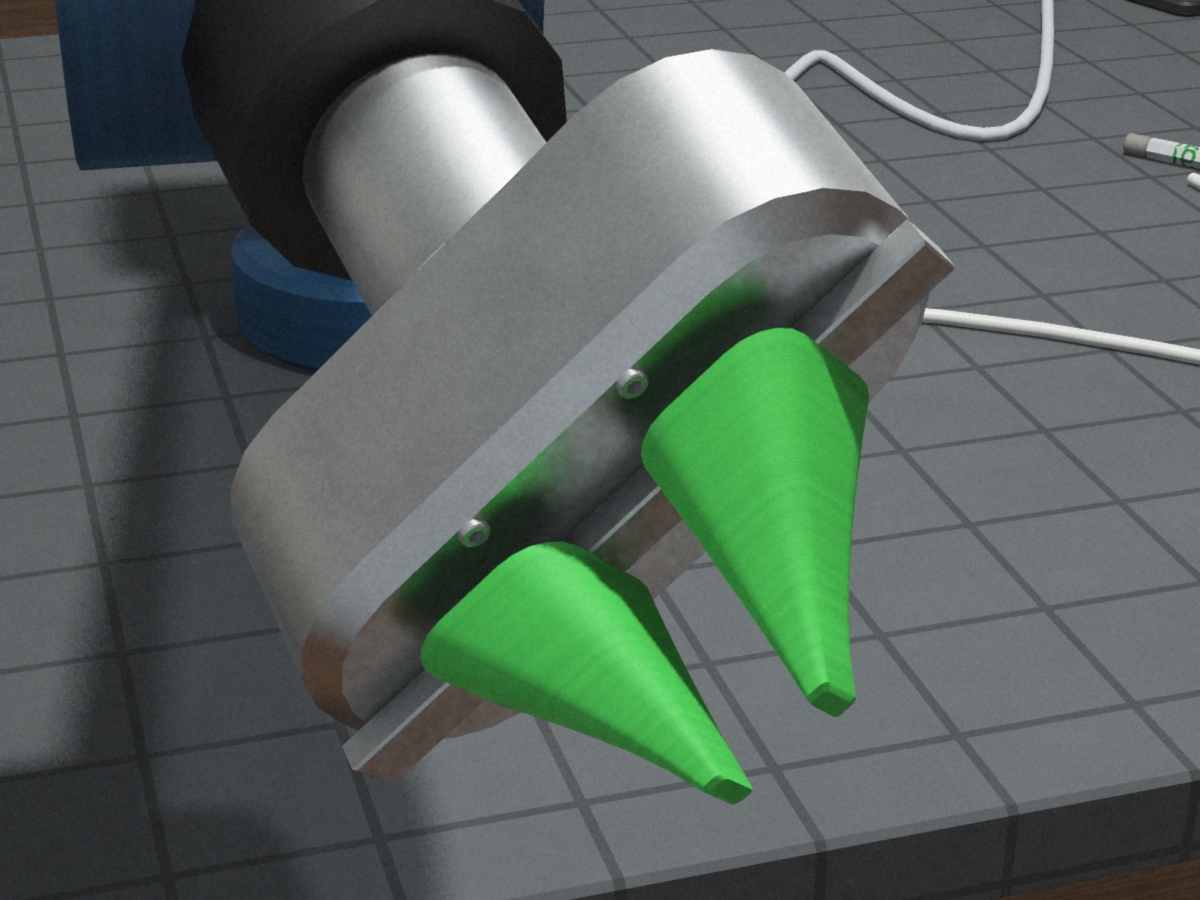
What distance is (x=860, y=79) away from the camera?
3.554 ft

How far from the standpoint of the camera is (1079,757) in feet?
1.93

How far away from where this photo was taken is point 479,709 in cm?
37.4

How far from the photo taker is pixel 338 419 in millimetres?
358

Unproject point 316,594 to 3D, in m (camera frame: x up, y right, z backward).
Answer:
(-0.023, -0.044, -0.348)

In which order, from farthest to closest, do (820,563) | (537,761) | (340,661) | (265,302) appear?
(265,302) > (537,761) > (340,661) > (820,563)

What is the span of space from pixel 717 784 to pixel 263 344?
512mm

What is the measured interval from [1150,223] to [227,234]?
0.38 meters

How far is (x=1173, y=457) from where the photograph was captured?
2.435ft

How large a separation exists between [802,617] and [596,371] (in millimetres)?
48

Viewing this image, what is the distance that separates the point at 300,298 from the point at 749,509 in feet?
1.57

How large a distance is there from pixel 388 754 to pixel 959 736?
0.27 metres

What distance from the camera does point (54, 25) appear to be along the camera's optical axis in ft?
13.86

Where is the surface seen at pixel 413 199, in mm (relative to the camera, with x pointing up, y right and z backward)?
(42, -32, -377)

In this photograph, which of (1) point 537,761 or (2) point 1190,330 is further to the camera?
(2) point 1190,330

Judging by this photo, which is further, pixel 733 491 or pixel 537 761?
pixel 537 761

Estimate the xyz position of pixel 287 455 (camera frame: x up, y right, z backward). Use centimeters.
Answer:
(-0.1, -5.1, -36.2)

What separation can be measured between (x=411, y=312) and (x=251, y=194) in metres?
0.07

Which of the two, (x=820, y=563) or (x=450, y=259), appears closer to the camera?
(x=820, y=563)

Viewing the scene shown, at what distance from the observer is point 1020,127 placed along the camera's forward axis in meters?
1.02

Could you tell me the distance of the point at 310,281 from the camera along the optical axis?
0.78 meters

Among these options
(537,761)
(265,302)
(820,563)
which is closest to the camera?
(820,563)

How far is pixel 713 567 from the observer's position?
0.68 meters
